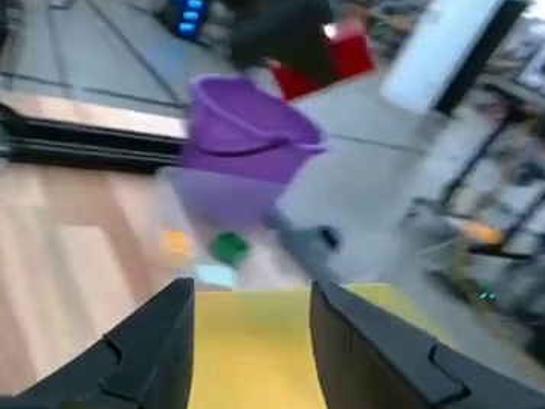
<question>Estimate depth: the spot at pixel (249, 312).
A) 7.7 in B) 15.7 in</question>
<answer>B</answer>
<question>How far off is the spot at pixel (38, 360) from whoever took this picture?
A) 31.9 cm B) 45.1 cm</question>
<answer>A</answer>
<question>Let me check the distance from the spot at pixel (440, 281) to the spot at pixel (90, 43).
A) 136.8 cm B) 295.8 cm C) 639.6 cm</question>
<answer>B</answer>
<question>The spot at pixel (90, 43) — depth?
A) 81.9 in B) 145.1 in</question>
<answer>B</answer>
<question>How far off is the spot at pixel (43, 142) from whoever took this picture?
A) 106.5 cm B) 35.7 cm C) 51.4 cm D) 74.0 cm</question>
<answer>C</answer>
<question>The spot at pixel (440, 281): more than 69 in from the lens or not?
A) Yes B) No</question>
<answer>A</answer>
